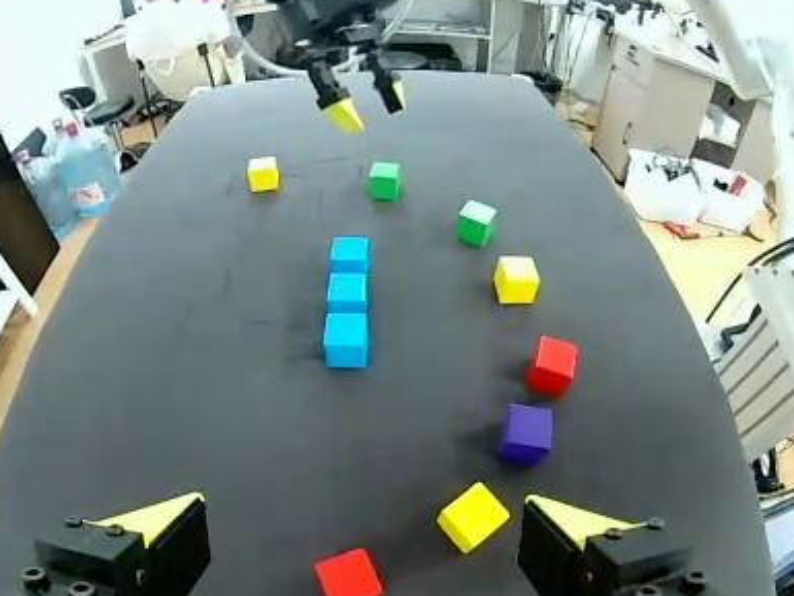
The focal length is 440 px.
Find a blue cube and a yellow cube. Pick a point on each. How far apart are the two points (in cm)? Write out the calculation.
Blue cube: pixel (345, 328), depth ≈ 32.2 cm
Yellow cube: pixel (473, 514), depth ≈ 23.6 cm
Gap across the image ≈ 13.6 cm
Depth gap = 32.2 - 23.6 = 8.6 cm
Straight-line distance = sqrt(gap across the image^2 + depth gap^2) = sqrt(13.6^2 + 8.6^2) = 16.1 cm
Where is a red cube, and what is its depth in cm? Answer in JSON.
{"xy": [349, 580], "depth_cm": 21.7}
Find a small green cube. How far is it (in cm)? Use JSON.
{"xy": [386, 174], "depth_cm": 44.5}
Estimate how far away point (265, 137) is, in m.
0.579
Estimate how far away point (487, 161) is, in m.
0.515
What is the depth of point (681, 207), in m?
1.565
